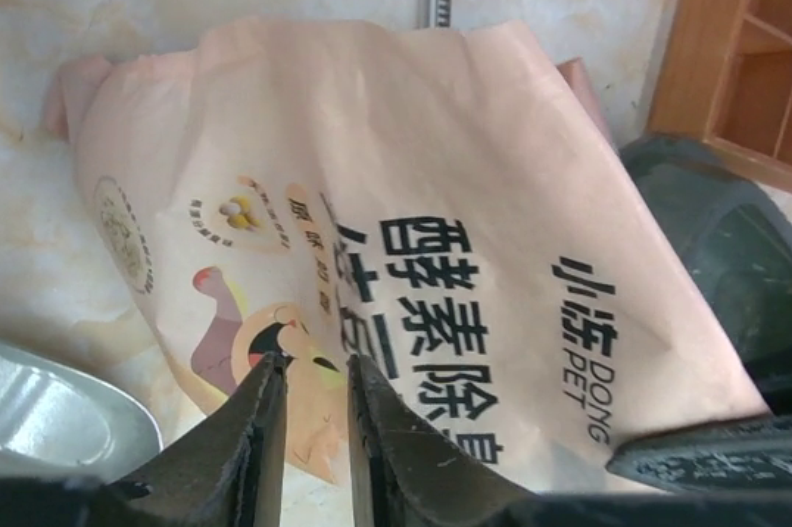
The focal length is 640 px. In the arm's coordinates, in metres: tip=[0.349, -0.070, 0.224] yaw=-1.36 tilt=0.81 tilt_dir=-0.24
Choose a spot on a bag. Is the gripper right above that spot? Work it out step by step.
Bag: at (359, 195)
Spot straight below the gripper: (148, 269)
Gap right in the picture: about 0.021 m
Gap up in the picture: about 0.041 m
Picture right, in the arm's axes = (cos(yaw), sin(yaw)) = (cos(-1.36), sin(-1.36)) = (0.209, -0.978)
Picture up, in the arm's axes = (-sin(yaw), cos(yaw)) = (0.978, 0.209)
Move = gap right * picture right + gap up * picture up = 0.021 * (0.209, -0.978) + 0.041 * (0.978, 0.209) = (0.044, -0.012) m
Goal = tip + move = (0.349, -0.070) + (0.044, -0.012) = (0.393, -0.082) m
Length of the move = sqrt(0.044^2 + (-0.012)^2) = 0.046 m
Lined up (within 0.02 m)? 0.046 >= 0.02, so no
